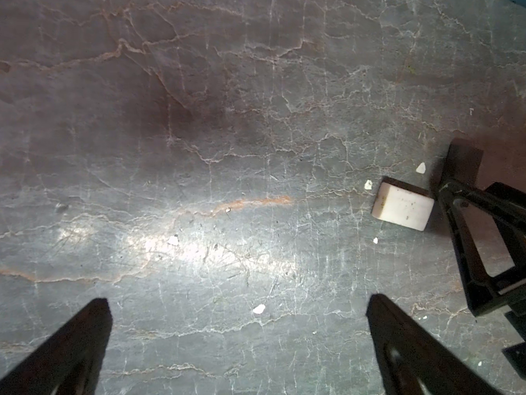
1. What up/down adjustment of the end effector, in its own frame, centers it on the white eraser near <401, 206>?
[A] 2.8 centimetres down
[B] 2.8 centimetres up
A
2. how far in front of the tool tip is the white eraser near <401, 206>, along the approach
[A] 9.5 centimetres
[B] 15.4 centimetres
A
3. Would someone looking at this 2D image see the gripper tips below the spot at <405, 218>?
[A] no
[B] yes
B
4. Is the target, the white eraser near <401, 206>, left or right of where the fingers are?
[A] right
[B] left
A
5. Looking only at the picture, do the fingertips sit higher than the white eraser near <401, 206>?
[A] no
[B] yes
A
